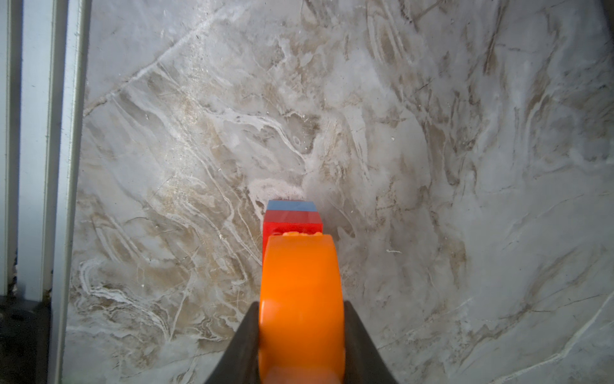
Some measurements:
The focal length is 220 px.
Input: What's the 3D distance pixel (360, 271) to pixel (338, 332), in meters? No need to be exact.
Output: 0.16 m
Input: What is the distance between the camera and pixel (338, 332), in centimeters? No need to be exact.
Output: 8 cm
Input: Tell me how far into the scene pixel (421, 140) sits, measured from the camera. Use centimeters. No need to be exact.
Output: 21 cm
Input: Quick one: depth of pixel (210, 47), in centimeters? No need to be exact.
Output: 18 cm
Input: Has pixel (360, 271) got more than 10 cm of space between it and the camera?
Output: yes
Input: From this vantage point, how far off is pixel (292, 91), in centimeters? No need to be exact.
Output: 19 cm
